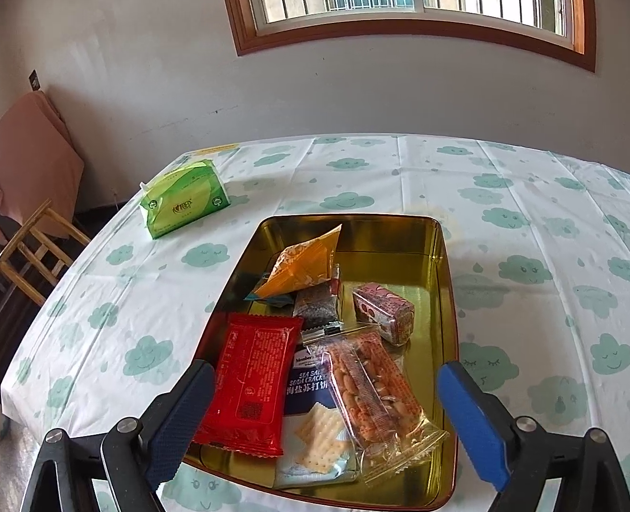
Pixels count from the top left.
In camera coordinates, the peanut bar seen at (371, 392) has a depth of 15.5 cm.
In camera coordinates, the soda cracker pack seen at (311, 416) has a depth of 16.9 cm.
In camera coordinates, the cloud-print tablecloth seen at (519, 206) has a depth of 33.1 cm.
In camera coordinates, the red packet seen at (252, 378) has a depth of 18.5 cm.
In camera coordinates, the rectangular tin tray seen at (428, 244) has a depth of 27.8 cm.
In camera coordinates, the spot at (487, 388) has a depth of 17.9 cm.
